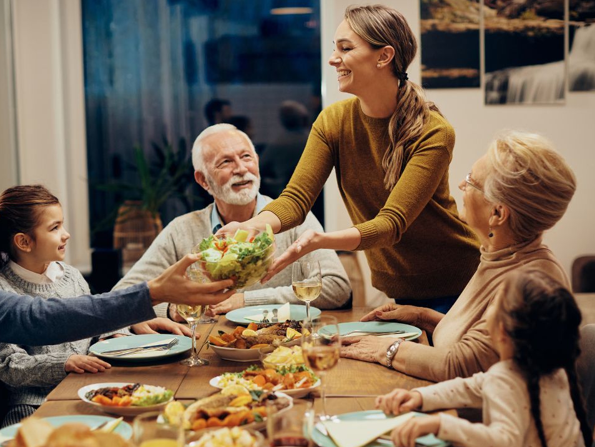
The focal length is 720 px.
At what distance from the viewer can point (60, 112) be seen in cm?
499

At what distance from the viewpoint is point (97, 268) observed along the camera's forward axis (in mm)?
4137

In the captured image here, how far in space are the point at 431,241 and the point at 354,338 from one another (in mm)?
570

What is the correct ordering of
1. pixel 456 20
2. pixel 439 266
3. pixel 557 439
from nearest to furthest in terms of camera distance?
1. pixel 557 439
2. pixel 439 266
3. pixel 456 20

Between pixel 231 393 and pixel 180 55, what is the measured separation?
4.11m

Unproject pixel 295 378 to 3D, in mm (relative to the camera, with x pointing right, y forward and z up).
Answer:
(-6, 1634, -351)

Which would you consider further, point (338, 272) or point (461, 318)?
point (338, 272)

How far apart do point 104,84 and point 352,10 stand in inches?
128

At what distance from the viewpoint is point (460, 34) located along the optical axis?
476 centimetres

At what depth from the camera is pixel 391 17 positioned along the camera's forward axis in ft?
7.56

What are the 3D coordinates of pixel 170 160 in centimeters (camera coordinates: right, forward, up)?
(-89, 502, 44)

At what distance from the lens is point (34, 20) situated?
483 centimetres

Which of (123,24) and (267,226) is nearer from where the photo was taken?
(267,226)

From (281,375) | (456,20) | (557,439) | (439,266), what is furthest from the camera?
(456,20)

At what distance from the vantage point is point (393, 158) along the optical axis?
7.69ft

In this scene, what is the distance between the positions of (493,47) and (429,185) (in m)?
2.89

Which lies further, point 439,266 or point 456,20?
point 456,20

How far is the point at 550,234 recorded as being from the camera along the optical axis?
4947mm

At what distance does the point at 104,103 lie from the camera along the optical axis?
519 centimetres

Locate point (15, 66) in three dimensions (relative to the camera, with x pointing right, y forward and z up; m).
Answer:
(-1.91, 4.80, 1.07)

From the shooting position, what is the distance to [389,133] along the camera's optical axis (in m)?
2.35

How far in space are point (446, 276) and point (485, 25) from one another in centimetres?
279
